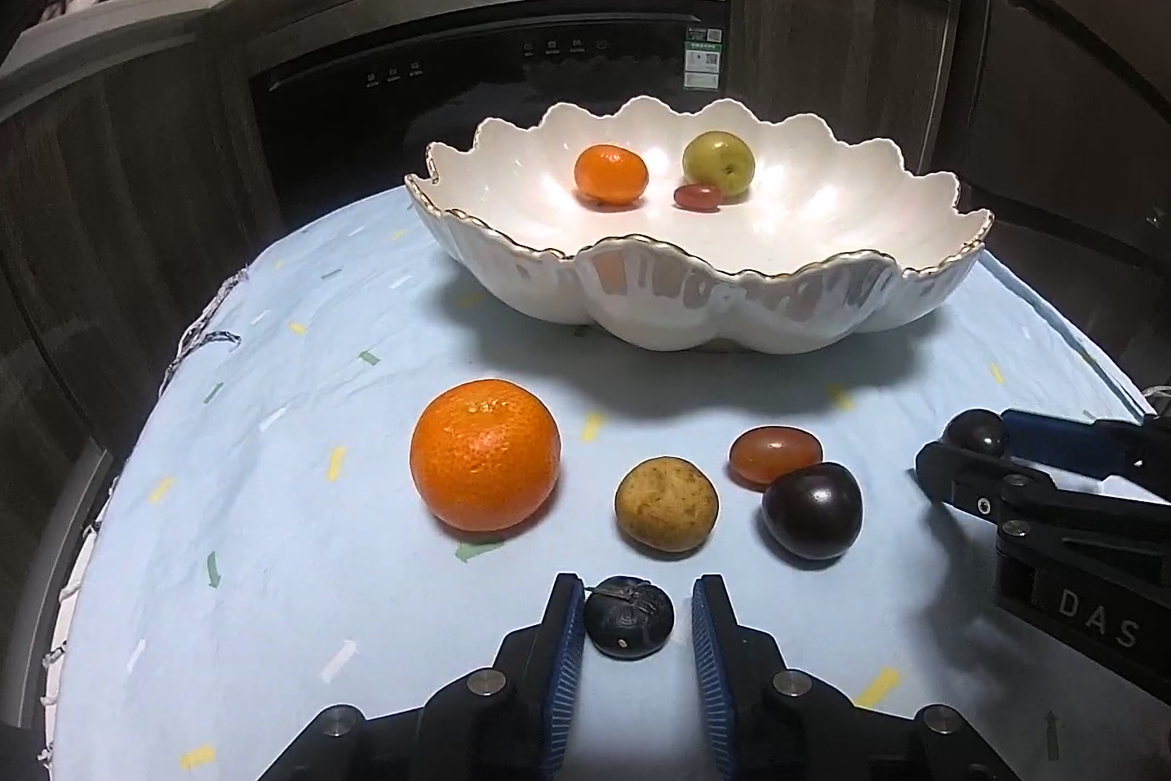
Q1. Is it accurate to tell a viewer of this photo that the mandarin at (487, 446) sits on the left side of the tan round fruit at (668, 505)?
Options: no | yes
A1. yes

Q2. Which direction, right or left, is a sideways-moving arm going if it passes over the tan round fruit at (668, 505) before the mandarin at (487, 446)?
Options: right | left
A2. left

